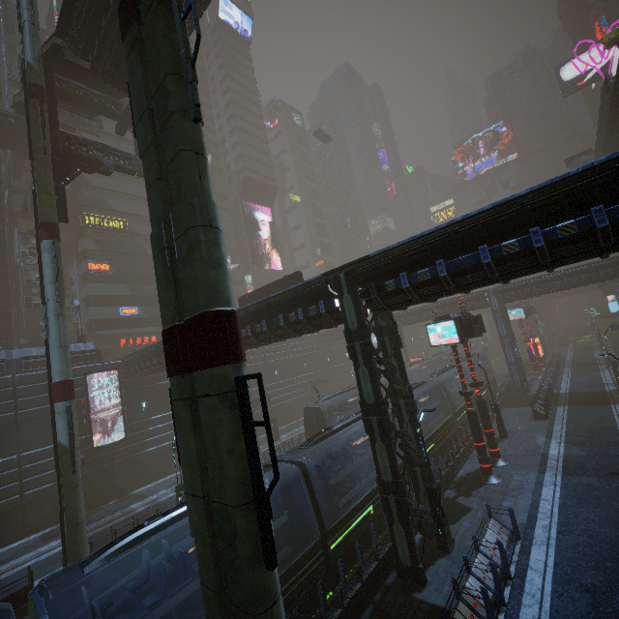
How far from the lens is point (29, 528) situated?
75.4 ft

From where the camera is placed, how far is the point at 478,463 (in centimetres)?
1983

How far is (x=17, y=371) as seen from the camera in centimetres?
2470

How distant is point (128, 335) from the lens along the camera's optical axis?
41.5m

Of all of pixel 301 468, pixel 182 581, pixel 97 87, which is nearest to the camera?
pixel 182 581

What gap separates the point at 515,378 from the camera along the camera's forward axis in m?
34.4

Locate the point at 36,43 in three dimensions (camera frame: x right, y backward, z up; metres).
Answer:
(-17.13, -19.41, 16.71)

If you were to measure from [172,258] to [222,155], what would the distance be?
67499mm

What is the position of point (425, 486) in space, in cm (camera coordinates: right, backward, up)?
(492, -1316, -755)

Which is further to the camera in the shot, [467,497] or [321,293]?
[467,497]

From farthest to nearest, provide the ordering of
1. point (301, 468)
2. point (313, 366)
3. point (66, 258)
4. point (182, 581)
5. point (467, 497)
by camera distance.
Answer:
1. point (313, 366)
2. point (66, 258)
3. point (467, 497)
4. point (301, 468)
5. point (182, 581)

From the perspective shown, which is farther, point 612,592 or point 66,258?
point 66,258

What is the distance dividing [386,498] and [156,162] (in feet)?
44.5

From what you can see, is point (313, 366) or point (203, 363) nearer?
point (203, 363)

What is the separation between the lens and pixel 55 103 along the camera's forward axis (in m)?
20.5

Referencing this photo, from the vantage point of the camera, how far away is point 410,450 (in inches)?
506

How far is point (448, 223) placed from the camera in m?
9.55

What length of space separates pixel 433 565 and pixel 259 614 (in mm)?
10000

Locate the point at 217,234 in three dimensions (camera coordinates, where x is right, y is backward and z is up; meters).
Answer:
(-1.96, -6.57, 1.59)

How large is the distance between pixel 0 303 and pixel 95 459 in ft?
83.5

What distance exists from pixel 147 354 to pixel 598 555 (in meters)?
28.5

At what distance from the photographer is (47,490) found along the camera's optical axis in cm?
2402

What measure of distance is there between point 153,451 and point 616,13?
383 ft
